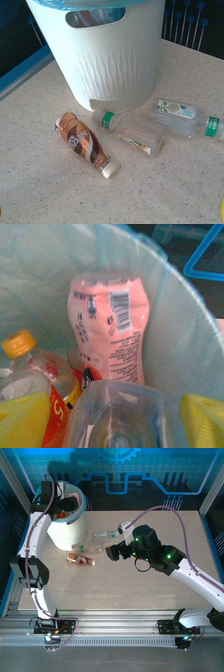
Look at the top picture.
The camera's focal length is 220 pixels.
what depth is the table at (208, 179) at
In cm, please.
approximately 41.6 cm
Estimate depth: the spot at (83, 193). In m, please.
approximately 0.429 m
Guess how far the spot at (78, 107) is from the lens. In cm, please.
approximately 56.7 cm
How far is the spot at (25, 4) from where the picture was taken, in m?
approximately 0.657 m
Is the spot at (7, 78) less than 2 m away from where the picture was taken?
yes
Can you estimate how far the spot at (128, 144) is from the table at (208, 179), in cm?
approximately 16.4 cm
